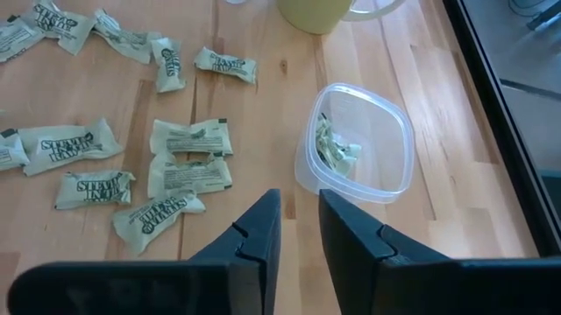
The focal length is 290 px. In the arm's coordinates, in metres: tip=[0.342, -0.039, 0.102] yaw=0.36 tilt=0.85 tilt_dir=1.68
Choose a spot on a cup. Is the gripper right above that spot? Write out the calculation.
Cup: at (314, 16)
Going straight down, the gripper lands at: (251, 247)
Error right in the picture ~ 0.052 m
Error up in the picture ~ 0.235 m
Picture right, in the arm's axes = (cos(yaw), sin(yaw)) = (cos(0.36), sin(0.36)) = (0.936, 0.352)
Picture up, in the arm's axes = (-sin(yaw), cos(yaw)) = (-0.352, 0.936)
Move = error right * picture right + error up * picture up = 0.052 * (0.936, 0.352) + 0.235 * (-0.352, 0.936) = (-0.034, 0.238) m
New position = tip + move = (0.342, -0.039) + (-0.034, 0.238) = (0.308, 0.199) m
Distance to move = sqrt((-0.034)**2 + 0.238**2) = 0.240 m
Lined up (within 0.02 m)? 0.240 >= 0.02, so no
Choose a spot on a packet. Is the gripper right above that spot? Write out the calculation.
Packet: at (57, 144)
Going straight down, the gripper lands at: (251, 247)
Error right in the picture ~ -0.136 m
Error up in the picture ~ 0.058 m
Picture right, in the arm's axes = (cos(yaw), sin(yaw)) = (cos(0.36), sin(0.36)) = (0.936, 0.352)
Picture up, in the arm's axes = (-sin(yaw), cos(yaw)) = (-0.352, 0.936)
Move = error right * picture right + error up * picture up = -0.136 * (0.936, 0.352) + 0.058 * (-0.352, 0.936) = (-0.148, 0.006) m
New position = tip + move = (0.342, -0.039) + (-0.148, 0.006) = (0.194, -0.033) m
Distance to move = sqrt((-0.148)**2 + 0.006**2) = 0.148 m
Lined up (within 0.02 m)? 0.148 >= 0.02, so no
